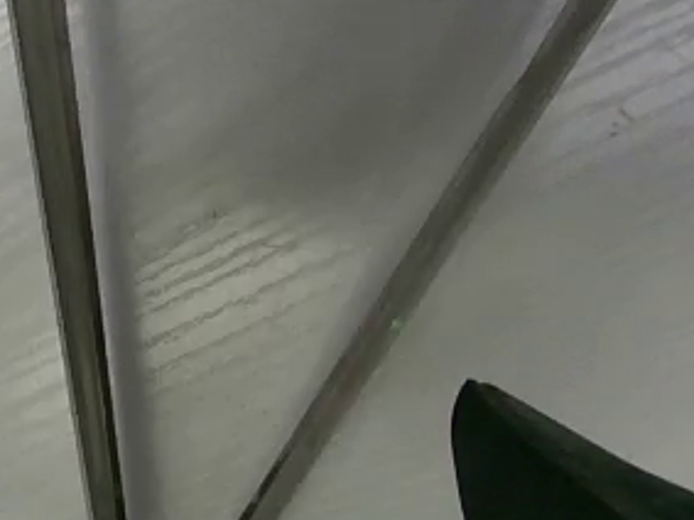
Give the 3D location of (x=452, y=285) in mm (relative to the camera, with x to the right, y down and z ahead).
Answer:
(20, 5, 194)

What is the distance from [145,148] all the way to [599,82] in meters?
0.08

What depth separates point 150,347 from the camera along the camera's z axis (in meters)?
0.20

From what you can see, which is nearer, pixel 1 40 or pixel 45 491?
pixel 1 40

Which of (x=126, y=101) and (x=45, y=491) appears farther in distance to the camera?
(x=45, y=491)

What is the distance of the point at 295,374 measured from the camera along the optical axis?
0.663ft

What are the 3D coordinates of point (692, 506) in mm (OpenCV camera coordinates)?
(34, 24, 101)

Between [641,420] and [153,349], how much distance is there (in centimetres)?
10.1

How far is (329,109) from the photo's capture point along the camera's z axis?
17.9 centimetres

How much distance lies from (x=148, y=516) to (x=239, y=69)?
0.11m

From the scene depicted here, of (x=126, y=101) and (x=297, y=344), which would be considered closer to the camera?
(x=126, y=101)

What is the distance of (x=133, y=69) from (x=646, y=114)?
9.2cm

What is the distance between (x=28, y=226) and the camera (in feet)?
0.62

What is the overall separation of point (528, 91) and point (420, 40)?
0.84 inches

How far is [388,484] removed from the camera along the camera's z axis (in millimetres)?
213

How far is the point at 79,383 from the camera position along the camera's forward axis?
0.20 metres

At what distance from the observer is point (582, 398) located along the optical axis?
0.667ft

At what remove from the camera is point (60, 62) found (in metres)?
0.18

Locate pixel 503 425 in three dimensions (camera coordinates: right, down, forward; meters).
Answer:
(0.020, 0.022, 0.130)

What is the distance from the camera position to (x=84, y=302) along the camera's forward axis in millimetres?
196
